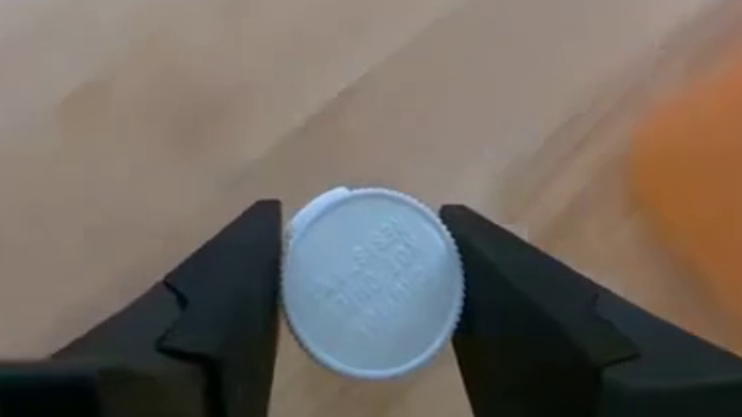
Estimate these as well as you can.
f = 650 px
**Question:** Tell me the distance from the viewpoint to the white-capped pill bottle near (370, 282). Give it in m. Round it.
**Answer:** The camera is 0.09 metres from the white-capped pill bottle near (370, 282).

